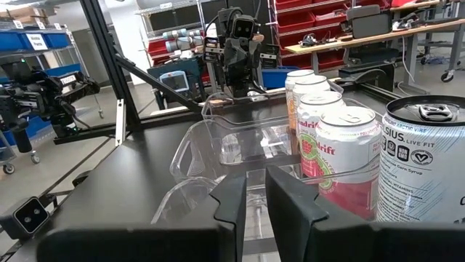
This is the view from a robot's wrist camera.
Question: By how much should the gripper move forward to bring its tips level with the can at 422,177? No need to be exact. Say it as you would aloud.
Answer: Four centimetres

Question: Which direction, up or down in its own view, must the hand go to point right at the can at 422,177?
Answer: Down

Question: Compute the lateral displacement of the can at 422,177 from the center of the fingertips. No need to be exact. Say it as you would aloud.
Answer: Right eleven centimetres

